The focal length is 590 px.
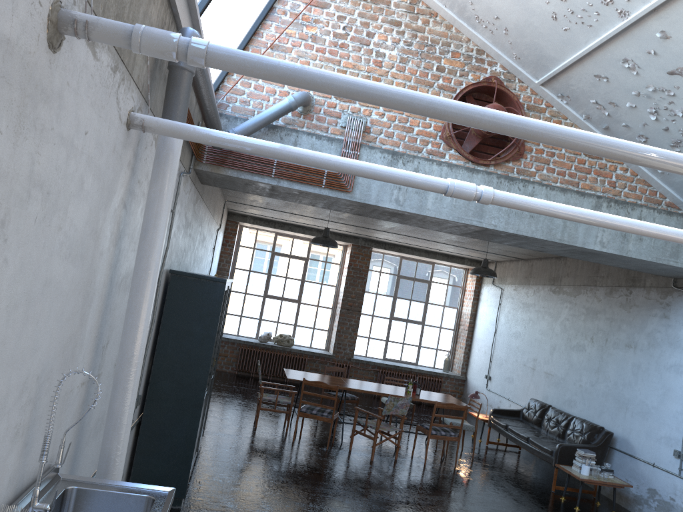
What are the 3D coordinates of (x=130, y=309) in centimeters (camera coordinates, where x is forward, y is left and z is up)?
(350, 125, -32)

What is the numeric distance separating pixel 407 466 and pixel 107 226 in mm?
6887

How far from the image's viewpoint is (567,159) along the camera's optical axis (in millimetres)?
7277

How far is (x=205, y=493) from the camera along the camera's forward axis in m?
6.32

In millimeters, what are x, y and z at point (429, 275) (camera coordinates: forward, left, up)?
(16297, -2417, -524)

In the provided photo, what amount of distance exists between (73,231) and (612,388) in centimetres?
907

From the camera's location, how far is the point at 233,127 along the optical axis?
6.56m

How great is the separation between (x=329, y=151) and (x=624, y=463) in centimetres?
653

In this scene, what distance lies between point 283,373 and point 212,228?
524cm

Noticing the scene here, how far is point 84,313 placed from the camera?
316 centimetres

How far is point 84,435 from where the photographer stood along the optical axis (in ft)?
12.1

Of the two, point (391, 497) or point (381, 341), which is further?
point (381, 341)

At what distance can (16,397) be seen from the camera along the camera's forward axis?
7.79 ft

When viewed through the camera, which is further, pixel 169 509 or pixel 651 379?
pixel 651 379

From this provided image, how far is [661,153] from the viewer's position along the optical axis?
7.79 feet

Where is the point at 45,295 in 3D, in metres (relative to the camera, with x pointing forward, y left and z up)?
(2.49, 1.25, -0.17)

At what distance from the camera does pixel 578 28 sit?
231 inches

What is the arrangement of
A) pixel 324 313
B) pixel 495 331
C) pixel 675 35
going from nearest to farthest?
pixel 675 35 < pixel 495 331 < pixel 324 313

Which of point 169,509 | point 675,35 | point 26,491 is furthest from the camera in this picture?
point 675,35

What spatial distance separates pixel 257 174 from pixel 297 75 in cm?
449

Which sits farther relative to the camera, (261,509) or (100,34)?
(261,509)

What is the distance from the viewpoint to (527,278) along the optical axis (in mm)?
13139

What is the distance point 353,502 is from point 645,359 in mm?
5023
